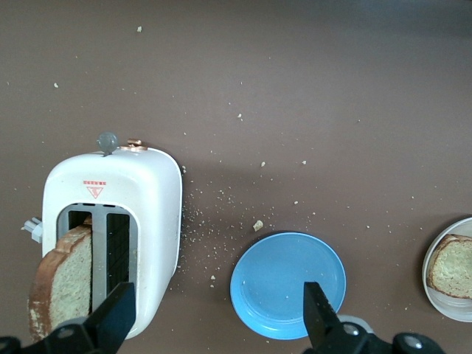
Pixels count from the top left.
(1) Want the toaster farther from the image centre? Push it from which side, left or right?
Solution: right
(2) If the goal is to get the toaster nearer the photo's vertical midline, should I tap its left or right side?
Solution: left
